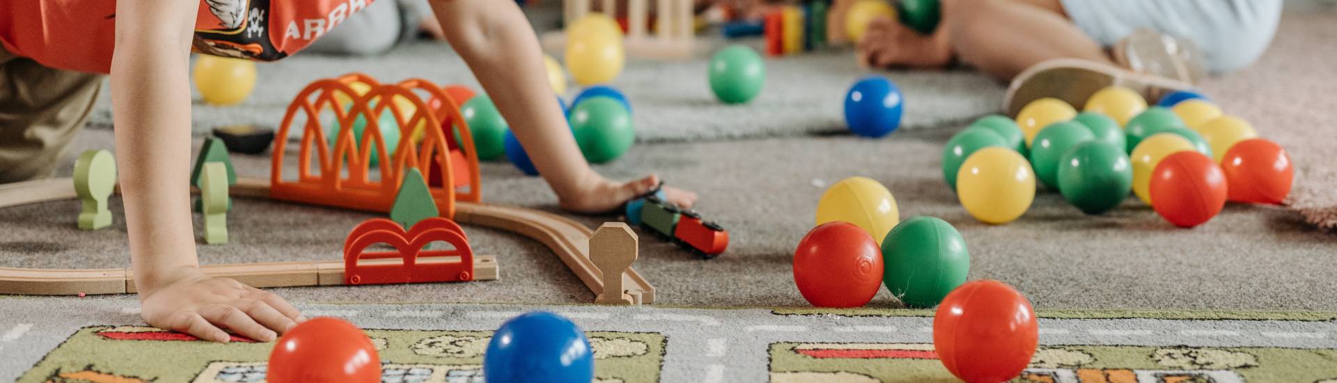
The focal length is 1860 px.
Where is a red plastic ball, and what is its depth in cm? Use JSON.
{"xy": [838, 265], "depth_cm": 127.8}
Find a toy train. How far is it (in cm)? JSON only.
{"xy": [679, 226], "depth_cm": 146.7}
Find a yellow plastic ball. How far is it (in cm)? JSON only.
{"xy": [860, 207], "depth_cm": 145.6}
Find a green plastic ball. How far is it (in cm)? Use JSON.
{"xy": [924, 260], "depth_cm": 129.4}
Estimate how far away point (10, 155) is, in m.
1.67
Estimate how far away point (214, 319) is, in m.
1.22
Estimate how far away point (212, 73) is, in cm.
209.5
